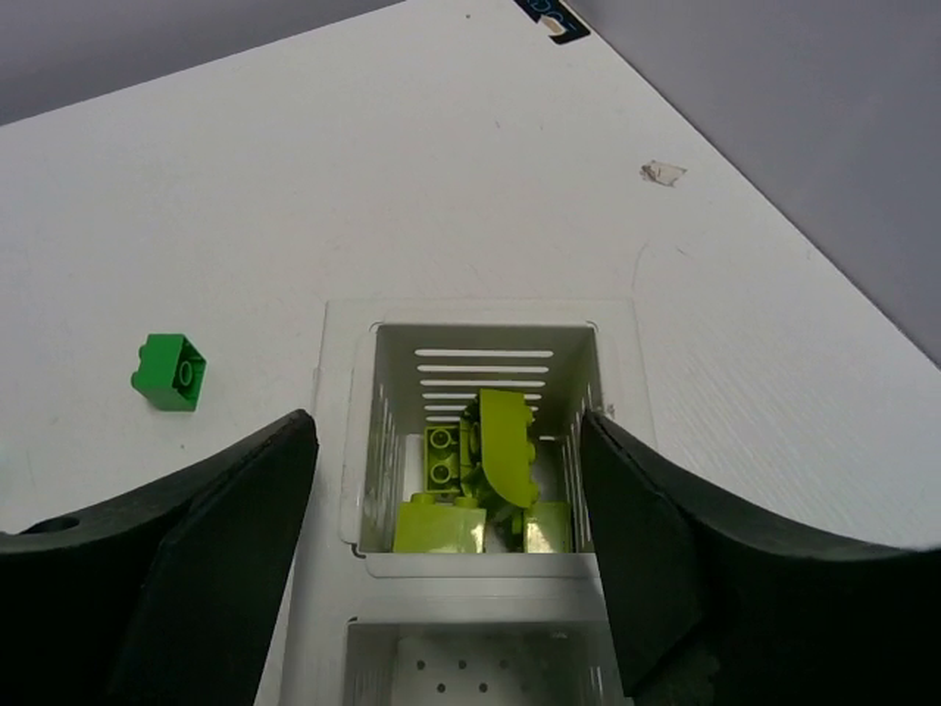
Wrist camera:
**Question:** Which way, right or left, should you tell someone standing in front of the camera and facing it to turn so the green brick at x=169, y=371 is straight ahead?
**Answer:** right

**Question:** If a grasp were aimed at the exact centre of this view, on which side of the green brick at x=169, y=371 would the gripper close, left or right?
**Answer:** right

